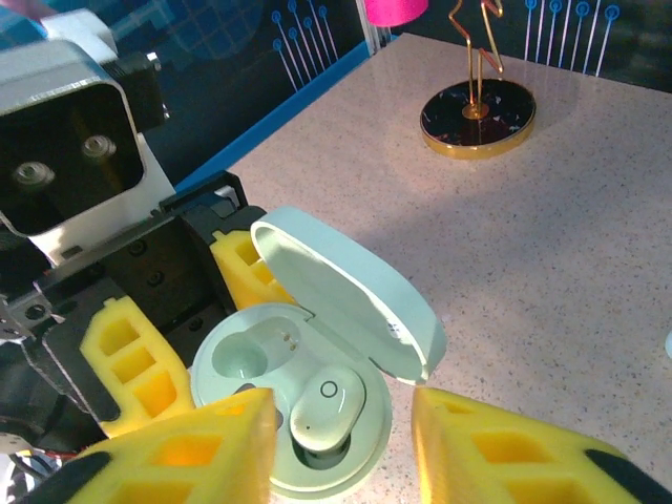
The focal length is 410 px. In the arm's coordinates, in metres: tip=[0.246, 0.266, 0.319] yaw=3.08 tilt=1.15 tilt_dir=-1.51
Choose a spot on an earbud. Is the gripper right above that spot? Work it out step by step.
Earbud: pixel (326, 414)
Where the gripper would land: (347, 413)
Offset right in the picture ~ -0.005 m
Offset up in the picture ~ 0.001 m
Picture right, in the arm's axes = (cos(yaw), sin(yaw)) = (cos(3.08), sin(3.08)) = (-0.998, 0.062)
Picture up, in the arm's axes = (-sin(yaw), cos(yaw)) = (-0.062, -0.998)
Move = offset right * picture right + offset up * picture up = -0.005 * (-0.998, 0.062) + 0.001 * (-0.062, -0.998) = (0.005, -0.001) m
Goal = tip + move = (0.246, 0.266) + (0.005, -0.001) = (0.251, 0.265) m
Distance to move = sqrt(0.005**2 + (-0.001)**2) = 0.005 m
Lined up (within 0.02 m)? 0.005 < 0.02, so yes
